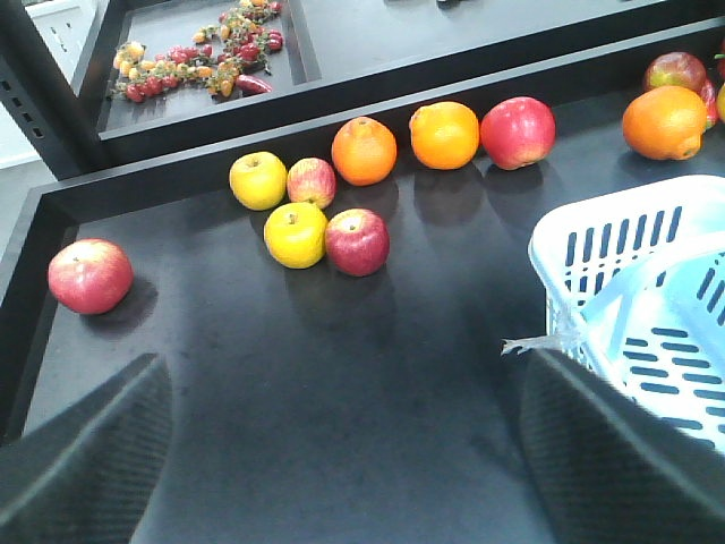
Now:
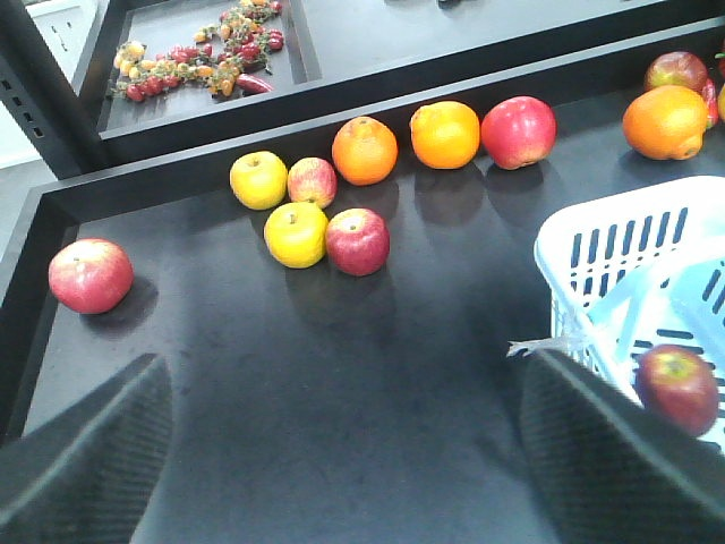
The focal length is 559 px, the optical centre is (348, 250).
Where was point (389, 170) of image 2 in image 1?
[388, 170]
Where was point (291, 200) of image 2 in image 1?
[291, 200]
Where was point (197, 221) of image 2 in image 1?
[197, 221]
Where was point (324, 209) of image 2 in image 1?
[324, 209]
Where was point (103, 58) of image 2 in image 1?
[103, 58]
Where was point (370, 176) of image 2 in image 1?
[370, 176]
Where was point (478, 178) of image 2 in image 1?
[477, 178]
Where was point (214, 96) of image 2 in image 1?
[214, 97]
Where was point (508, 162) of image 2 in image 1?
[507, 163]
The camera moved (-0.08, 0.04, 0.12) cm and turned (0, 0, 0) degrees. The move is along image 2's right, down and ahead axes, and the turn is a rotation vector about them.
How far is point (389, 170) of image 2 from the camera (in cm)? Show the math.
In image 1: (388, 170)
Lens distortion: small
Without the rotation = (388, 170) rotated by (0, 0, 0) degrees = (388, 170)
Disparity in x = 388 - 389 = -1 px, too small to triangulate
Depth by eye ≈ 77.5 cm
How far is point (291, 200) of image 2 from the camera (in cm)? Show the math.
In image 1: (291, 200)
Lens distortion: small
Without the rotation = (291, 200) rotated by (0, 0, 0) degrees = (291, 200)
Disparity in x = 291 - 291 = 0 px, too small to triangulate
Depth by eye ≈ 76.2 cm
